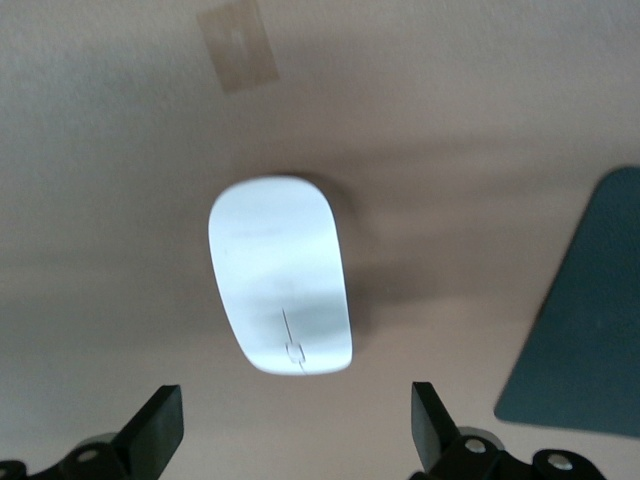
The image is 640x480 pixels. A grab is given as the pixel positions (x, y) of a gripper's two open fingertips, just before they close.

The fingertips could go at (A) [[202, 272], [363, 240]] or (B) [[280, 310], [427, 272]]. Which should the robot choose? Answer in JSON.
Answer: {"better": "A", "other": "finger_hits_object"}

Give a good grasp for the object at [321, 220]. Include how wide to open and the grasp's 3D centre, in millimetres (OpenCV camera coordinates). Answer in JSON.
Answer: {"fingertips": [[208, 289], [368, 273]], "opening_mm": 82, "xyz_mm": [-18, 18, 193]}

